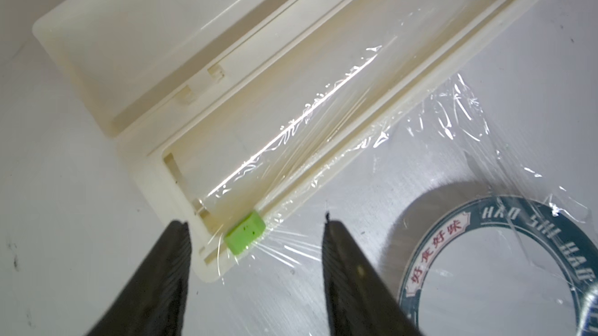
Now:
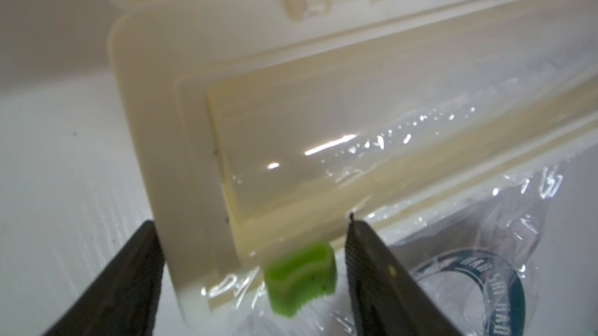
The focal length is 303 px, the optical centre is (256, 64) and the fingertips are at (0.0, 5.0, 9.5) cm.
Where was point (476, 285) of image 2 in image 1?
[519, 233]
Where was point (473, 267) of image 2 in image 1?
[500, 217]
